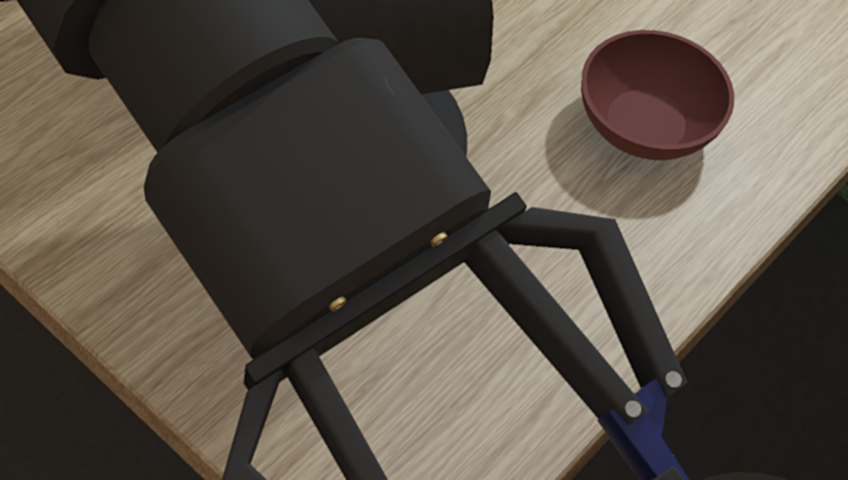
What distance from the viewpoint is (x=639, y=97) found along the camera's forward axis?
30.33 inches

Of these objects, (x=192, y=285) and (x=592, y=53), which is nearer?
(x=192, y=285)

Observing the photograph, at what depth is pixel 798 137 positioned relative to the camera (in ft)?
2.519

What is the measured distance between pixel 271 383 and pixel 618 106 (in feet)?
1.509

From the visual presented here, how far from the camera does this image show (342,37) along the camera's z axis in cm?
56.7

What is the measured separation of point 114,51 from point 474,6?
0.244 metres

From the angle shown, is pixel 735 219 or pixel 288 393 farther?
pixel 735 219

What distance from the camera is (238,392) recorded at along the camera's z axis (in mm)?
649

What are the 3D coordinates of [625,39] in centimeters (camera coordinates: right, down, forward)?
(11.8, -11.7, 75.9)

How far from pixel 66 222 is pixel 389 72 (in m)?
0.376

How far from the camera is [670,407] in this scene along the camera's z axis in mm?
1561

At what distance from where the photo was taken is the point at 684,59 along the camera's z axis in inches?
30.11

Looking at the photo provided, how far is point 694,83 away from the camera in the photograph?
0.765 meters

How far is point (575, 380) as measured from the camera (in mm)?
373

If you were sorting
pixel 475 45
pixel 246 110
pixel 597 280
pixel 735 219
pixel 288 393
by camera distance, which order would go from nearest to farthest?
pixel 246 110 → pixel 597 280 → pixel 475 45 → pixel 288 393 → pixel 735 219

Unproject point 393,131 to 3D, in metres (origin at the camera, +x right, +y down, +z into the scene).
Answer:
(-0.009, -0.030, 0.362)

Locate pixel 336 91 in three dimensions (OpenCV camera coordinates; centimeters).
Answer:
(-2.5, -4.2, 36.3)

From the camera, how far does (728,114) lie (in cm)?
72.9

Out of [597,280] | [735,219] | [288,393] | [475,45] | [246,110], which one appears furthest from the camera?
[735,219]

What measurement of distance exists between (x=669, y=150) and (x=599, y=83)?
7.1 centimetres

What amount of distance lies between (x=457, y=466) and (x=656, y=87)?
27.3cm

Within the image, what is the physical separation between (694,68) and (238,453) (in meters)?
0.496

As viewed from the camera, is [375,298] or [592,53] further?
[592,53]
